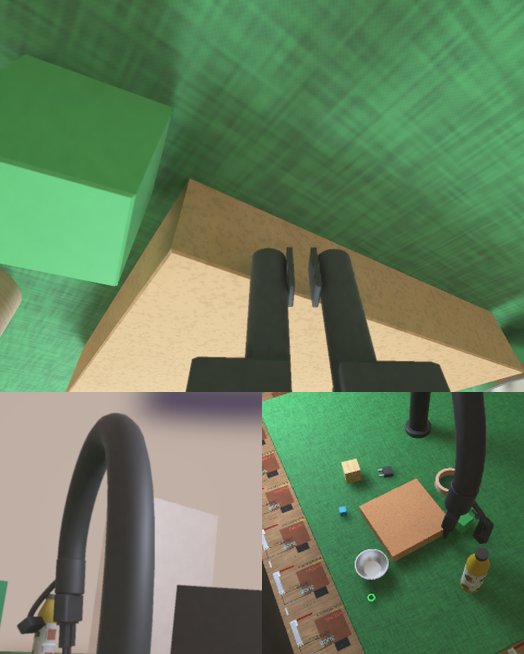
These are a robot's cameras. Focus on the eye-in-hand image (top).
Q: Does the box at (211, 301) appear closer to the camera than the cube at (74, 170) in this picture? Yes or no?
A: No
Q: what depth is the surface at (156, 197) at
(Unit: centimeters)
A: 12.5 cm
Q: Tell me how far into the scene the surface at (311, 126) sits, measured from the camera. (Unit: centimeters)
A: 10.3 cm
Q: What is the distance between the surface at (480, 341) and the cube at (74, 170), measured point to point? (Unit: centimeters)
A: 19.7 cm
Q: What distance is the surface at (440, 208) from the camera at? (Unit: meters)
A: 0.129 m
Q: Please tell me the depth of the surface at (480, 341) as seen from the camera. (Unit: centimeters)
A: 16.1 cm
